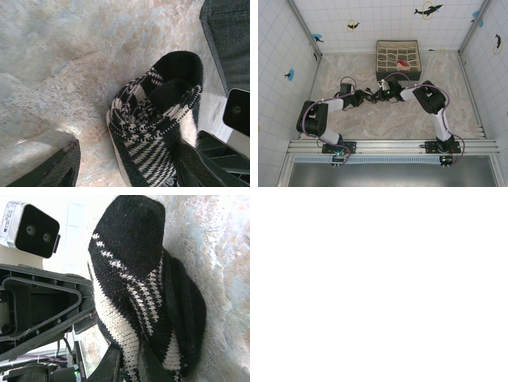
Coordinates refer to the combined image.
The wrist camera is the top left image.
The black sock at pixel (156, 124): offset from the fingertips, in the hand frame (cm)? right by 1.5; up by 2.2; back by 0.5
